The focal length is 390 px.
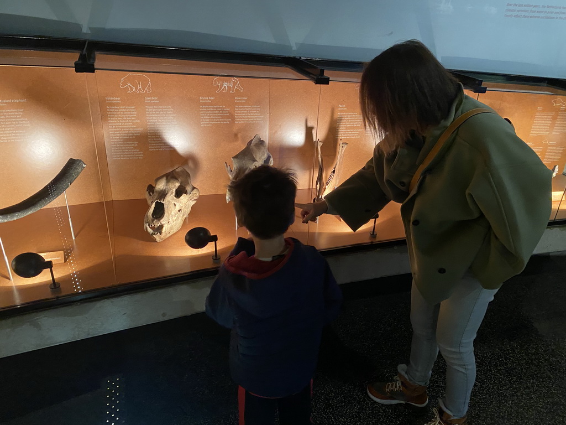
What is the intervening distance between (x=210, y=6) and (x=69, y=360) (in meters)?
2.21

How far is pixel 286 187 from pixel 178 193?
1.37 m

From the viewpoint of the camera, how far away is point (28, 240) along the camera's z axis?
2.21 meters

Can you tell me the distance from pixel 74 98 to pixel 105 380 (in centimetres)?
149

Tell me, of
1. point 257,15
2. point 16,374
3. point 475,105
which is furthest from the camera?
point 257,15

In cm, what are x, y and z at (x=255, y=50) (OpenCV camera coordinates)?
(-18, -106, 256)

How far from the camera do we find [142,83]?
2.12 metres

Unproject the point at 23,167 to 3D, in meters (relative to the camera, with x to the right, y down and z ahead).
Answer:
(-1.36, -0.23, 2.04)

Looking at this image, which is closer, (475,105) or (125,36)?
(475,105)

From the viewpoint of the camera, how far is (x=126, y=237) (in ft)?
8.10

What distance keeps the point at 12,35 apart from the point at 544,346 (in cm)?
360

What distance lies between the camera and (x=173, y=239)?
2.55 meters

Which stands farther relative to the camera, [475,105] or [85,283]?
[85,283]

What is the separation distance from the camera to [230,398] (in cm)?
202

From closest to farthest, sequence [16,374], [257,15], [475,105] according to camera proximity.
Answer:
[475,105], [16,374], [257,15]

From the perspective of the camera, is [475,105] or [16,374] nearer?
[475,105]

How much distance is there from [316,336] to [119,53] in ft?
6.02

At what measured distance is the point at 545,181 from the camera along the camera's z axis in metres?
1.27

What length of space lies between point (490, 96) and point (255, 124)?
1.62m

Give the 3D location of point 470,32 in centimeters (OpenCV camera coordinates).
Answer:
(142, -136, 295)

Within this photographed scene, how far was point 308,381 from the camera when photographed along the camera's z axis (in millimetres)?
1469

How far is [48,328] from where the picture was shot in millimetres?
2137

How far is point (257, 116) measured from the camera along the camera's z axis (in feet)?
7.99
